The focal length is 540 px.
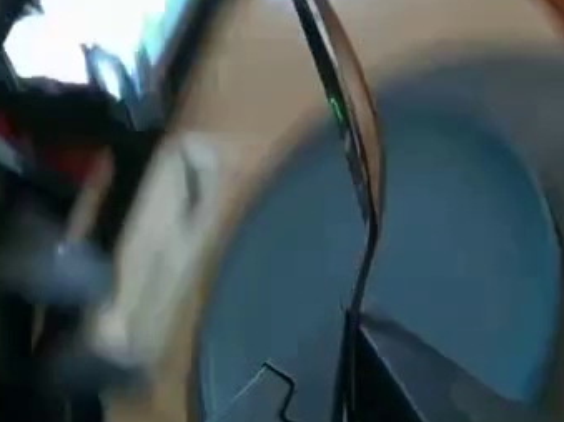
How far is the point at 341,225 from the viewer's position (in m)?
0.384

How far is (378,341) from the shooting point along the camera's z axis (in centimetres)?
8.3

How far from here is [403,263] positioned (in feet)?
1.069

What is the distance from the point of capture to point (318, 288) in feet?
1.235

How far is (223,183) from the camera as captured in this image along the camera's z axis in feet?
1.743

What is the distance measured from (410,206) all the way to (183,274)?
10.54 inches

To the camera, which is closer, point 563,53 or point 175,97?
point 563,53

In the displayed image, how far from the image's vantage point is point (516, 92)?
312mm

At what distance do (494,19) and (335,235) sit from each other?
0.179 meters

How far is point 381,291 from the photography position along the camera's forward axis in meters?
0.330

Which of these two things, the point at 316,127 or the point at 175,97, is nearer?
the point at 316,127

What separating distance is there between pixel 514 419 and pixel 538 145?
0.258m

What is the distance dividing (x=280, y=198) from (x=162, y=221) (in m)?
0.204

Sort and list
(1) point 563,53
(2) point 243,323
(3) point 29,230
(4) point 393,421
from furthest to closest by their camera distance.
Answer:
1. (2) point 243,323
2. (1) point 563,53
3. (3) point 29,230
4. (4) point 393,421

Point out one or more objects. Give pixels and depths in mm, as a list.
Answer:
- spoon [338,90]: 110 mm

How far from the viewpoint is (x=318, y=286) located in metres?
0.377

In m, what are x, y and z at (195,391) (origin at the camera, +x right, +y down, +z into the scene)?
(-0.072, 0.151, 0.447)

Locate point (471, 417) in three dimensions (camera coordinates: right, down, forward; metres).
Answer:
(0.022, 0.024, 0.060)
